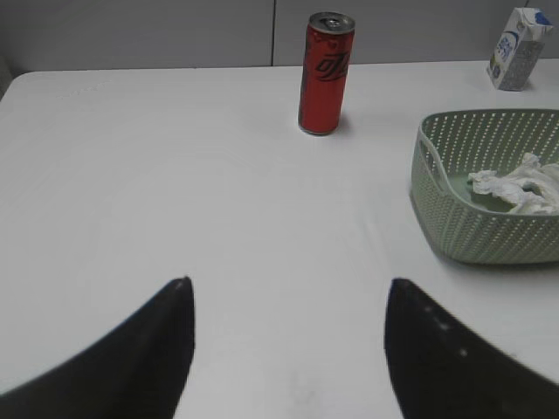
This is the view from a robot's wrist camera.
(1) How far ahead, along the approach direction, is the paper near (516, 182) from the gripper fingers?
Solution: 14 in from the fingertips.
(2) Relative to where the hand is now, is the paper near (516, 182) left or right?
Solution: I'd say right.
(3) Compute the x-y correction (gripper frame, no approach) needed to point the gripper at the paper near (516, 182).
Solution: The gripper should go 10 in to the right and 3 in down.
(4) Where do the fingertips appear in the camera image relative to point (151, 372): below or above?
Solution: The fingertips appear above point (151, 372) in the camera image.
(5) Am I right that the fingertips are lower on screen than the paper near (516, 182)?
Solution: Yes.
